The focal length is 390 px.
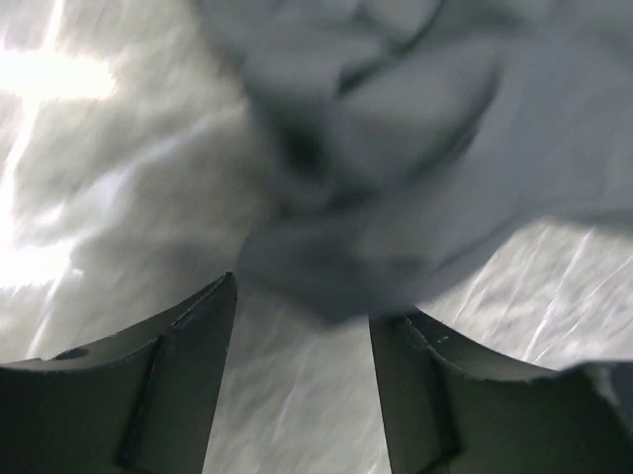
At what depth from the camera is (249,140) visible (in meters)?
0.143

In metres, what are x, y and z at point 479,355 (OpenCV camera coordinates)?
(0.032, 0.023, 0.076)

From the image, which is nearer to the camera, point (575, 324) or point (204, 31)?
point (204, 31)

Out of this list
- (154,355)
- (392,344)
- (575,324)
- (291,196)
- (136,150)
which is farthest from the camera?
(575,324)

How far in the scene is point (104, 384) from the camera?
0.199ft

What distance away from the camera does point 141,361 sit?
0.073 meters

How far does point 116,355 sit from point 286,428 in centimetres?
12.9

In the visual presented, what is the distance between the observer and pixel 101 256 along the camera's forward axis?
13.1 centimetres

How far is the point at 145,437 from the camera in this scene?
0.075 meters

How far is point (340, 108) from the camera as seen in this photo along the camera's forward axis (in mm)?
132

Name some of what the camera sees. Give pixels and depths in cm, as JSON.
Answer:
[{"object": "t-shirt", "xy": [376, 138], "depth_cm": 13.5}]

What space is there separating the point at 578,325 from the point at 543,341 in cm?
3.6

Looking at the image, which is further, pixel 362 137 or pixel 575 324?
pixel 575 324

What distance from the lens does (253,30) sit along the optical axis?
134 millimetres

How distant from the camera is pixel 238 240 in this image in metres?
0.150

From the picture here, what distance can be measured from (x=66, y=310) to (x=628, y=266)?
1.130 feet

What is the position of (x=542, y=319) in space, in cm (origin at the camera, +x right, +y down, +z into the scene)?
(14.6, 5.2, 24.7)

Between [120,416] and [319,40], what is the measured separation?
0.416 ft
